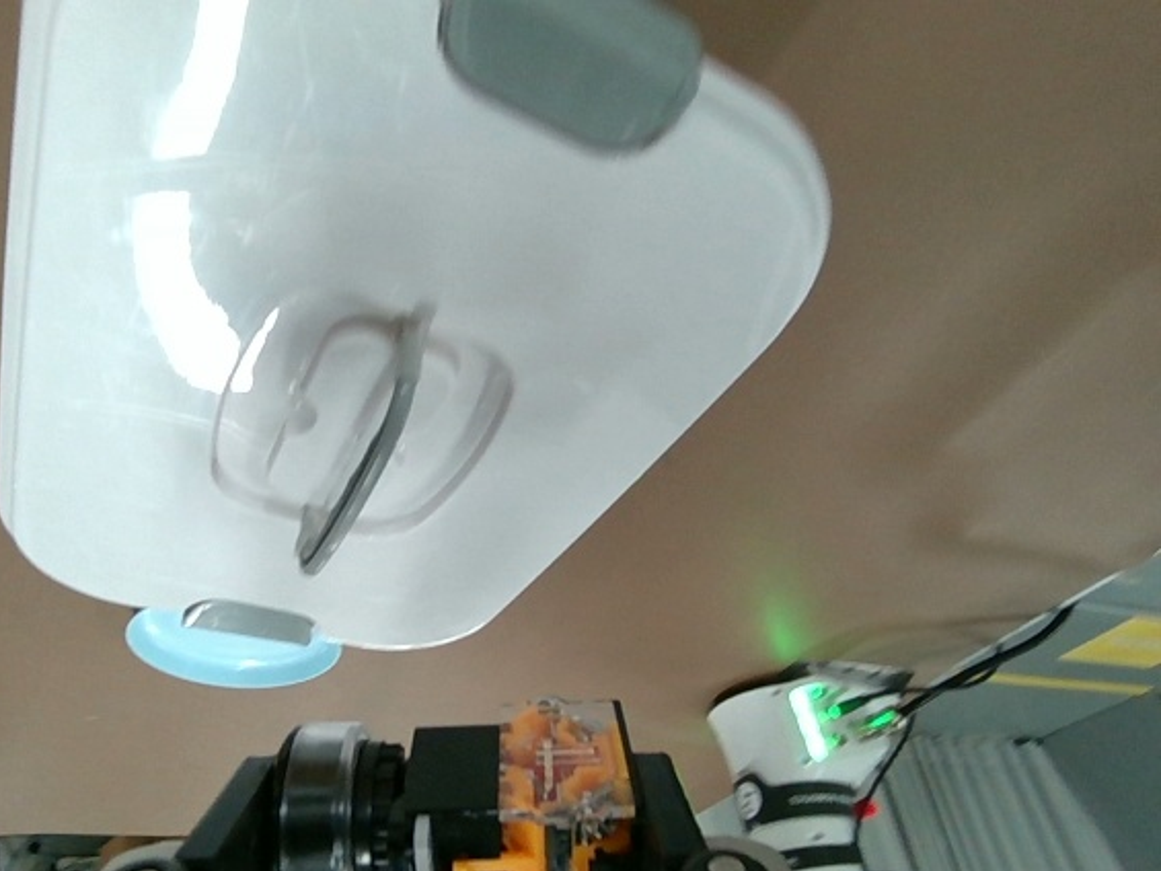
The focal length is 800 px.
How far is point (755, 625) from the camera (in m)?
0.798
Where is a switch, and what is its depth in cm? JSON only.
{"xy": [555, 791], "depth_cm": 13.7}
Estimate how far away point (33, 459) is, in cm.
30.2
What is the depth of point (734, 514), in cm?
63.5
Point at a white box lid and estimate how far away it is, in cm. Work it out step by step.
Location: (360, 268)
Edges: (2, 299), (765, 347)
Span in pixels = sqrt((765 - 2)**2 + (347 - 299)**2) = 765 px
True span ~ 25.2 cm
Distance from the camera = focal length * true span / span in pixels = 800 * 25.2 / 765 = 26.4 cm
